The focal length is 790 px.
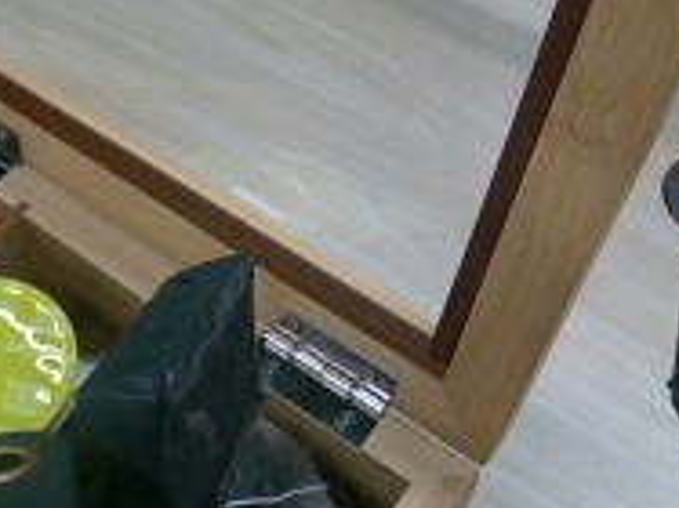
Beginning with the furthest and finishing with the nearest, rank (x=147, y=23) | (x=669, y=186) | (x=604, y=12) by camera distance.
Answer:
(x=147, y=23)
(x=669, y=186)
(x=604, y=12)

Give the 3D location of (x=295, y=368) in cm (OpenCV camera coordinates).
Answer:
(-1.1, 3.0, 20.5)

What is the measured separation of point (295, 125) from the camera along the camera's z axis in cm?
34.8

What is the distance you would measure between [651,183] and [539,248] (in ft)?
0.646

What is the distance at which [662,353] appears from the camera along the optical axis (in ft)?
0.923

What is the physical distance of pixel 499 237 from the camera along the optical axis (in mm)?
157

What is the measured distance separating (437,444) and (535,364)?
0.038 m

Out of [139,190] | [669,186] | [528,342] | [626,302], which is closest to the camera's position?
[528,342]

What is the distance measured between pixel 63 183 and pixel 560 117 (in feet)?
0.517

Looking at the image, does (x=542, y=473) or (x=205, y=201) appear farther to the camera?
(x=542, y=473)

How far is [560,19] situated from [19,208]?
16.9 cm

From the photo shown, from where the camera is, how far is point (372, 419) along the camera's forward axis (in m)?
0.198

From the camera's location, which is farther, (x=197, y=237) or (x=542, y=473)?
(x=542, y=473)

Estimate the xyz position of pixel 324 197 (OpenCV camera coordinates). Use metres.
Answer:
(-0.005, -0.023, 0.326)

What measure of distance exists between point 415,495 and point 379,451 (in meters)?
0.014

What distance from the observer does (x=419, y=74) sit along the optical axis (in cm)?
36.2

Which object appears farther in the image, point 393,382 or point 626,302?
point 626,302

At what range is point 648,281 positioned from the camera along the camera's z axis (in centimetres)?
29.9

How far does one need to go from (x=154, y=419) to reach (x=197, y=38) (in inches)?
13.22

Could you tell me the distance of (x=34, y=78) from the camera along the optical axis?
0.792 feet

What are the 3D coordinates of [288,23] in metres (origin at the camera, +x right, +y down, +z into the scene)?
(-0.024, -0.111, 0.383)

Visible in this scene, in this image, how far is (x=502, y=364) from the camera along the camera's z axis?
172 millimetres

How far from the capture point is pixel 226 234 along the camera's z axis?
0.209 m
